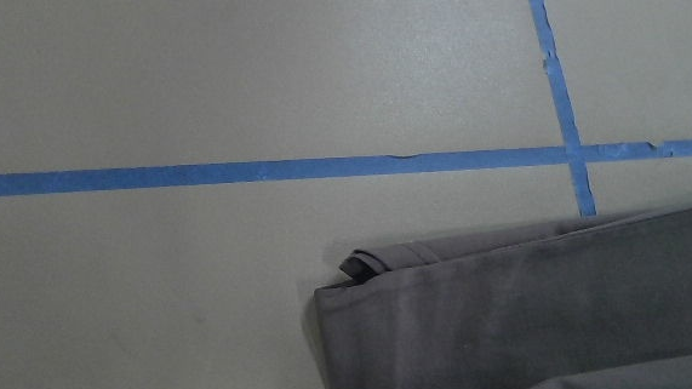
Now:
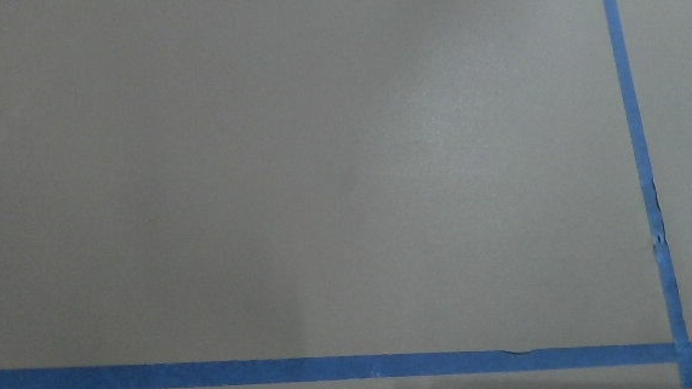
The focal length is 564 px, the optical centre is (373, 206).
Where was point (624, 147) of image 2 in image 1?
out of view
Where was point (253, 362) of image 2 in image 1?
[142, 169]
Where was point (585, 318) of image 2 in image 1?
[473, 125]
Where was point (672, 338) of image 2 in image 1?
[563, 142]
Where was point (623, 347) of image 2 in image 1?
[512, 150]
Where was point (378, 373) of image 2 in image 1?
[264, 177]
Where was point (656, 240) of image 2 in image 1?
[546, 55]
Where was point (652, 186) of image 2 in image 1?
[542, 7]
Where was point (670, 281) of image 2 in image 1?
[561, 92]
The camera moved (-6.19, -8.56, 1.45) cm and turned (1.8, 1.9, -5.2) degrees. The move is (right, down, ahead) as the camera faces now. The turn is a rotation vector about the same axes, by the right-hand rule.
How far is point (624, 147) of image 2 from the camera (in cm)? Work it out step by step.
Same point in image 1: out of view, so can't triangulate
Depth by eye ≈ 32.4 cm
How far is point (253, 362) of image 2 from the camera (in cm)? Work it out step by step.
Same point in image 1: (142, 169)
Lens distortion: small
Without the rotation = (142, 169) rotated by (-1.8, -1.9, 5.2) degrees = (124, 164)
Disparity in y = 164 - 362 = -198 px
Pixels from centre = 164 - 206 = -42 px
Depth = (focal length · move down - pixels from centre · move ahead) / disparity = (564 · (-8.56) - (-42) · 1.45) / (-198) = (-4827.84 - (-60.9)) / (-198) = -4766.94 / (-198) = 24.1 cm
